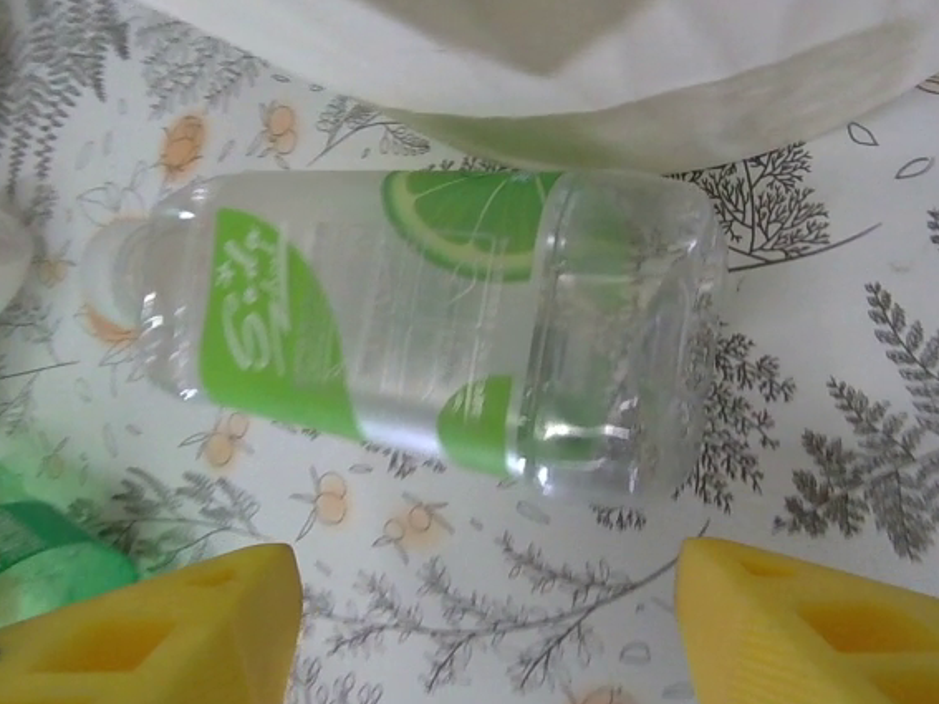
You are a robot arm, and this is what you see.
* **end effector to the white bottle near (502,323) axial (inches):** 1.0
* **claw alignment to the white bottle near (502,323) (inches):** 0.1 right and 1.1 up
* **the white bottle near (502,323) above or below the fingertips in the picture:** above
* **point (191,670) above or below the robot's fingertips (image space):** below
